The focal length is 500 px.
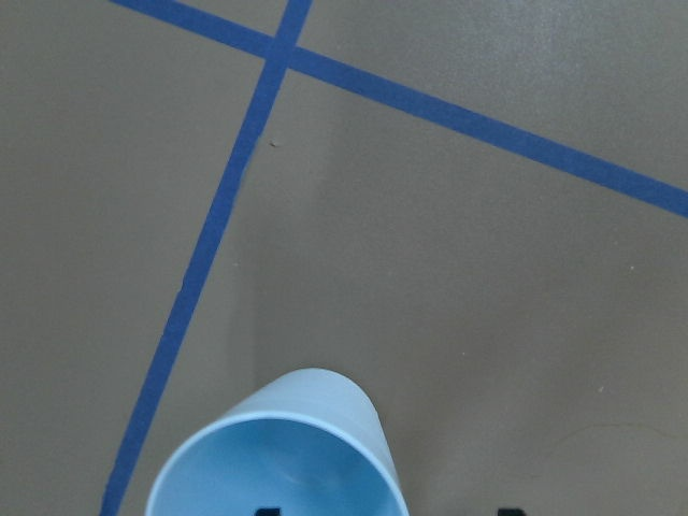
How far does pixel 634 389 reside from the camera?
0.693 feet

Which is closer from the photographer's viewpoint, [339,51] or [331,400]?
[331,400]

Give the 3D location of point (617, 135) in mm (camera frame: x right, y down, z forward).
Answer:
(113, -50, 205)

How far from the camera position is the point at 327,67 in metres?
0.213

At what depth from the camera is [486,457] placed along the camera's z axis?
0.218 meters

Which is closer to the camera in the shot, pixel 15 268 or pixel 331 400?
pixel 331 400

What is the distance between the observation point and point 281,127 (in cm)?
21.6

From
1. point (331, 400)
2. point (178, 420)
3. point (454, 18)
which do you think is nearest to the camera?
point (331, 400)

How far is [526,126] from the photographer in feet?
0.683

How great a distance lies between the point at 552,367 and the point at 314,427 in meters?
0.107

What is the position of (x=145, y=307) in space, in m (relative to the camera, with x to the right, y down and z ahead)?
(-0.090, 0.024, 0.226)

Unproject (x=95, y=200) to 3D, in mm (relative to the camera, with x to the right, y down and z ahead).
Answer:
(-113, -25, 224)

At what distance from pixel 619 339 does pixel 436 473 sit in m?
0.098

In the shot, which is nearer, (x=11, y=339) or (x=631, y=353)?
(x=631, y=353)

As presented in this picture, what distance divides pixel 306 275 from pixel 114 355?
9.7cm

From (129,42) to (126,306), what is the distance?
118 millimetres

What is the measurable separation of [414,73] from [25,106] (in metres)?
0.176

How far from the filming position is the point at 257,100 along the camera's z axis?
0.709ft

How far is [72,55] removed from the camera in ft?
0.726

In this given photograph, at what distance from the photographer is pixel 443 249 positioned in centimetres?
21.4

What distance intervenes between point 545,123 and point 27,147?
0.230 m

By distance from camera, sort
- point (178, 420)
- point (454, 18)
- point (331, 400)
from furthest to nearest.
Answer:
point (178, 420) > point (454, 18) > point (331, 400)

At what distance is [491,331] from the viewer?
214mm
